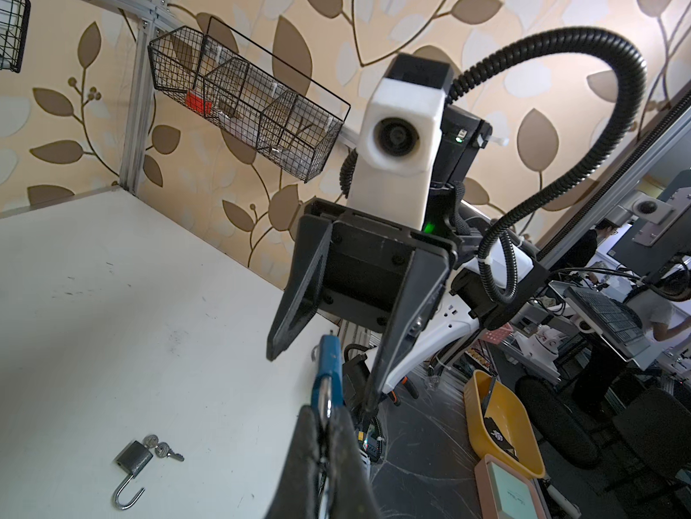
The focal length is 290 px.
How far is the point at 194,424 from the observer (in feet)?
1.428

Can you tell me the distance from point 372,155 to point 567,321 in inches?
32.89

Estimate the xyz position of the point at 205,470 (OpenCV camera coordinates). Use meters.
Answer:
(-0.202, 0.282, 0.400)

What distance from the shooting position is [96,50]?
0.564m

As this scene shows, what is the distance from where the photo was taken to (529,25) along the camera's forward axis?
547 millimetres

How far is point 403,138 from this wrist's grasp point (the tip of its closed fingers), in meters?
0.121

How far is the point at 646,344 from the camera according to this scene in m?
0.677

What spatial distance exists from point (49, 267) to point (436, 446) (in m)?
0.845

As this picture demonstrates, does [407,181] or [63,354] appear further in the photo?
[63,354]

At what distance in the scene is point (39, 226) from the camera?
540 mm

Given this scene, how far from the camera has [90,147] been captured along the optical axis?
0.650 metres

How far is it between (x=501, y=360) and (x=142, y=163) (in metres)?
1.440

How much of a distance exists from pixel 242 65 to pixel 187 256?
432mm

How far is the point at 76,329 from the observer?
0.442m

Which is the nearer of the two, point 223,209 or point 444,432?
point 444,432

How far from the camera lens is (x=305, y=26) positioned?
1.977ft

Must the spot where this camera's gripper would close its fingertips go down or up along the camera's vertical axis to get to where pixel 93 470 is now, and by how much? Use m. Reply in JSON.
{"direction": "down", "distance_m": 0.196}

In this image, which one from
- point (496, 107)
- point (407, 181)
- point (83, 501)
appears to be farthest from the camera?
point (496, 107)

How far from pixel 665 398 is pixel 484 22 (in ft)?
8.302

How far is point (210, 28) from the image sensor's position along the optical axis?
2.038 ft

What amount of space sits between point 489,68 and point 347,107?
1.847 feet

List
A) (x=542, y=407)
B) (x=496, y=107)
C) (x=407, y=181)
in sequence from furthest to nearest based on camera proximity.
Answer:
(x=542, y=407) > (x=496, y=107) > (x=407, y=181)

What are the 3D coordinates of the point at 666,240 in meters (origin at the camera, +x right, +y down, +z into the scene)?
(0.548, -0.030, 0.536)

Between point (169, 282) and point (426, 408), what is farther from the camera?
point (426, 408)

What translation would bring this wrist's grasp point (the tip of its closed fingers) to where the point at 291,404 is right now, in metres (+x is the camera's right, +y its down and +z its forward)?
(-0.097, 0.208, 0.453)

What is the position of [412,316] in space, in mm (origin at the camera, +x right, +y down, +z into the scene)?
(34, 27, 152)

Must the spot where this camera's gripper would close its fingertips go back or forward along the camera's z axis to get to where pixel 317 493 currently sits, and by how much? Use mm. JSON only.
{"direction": "back", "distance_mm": 28}
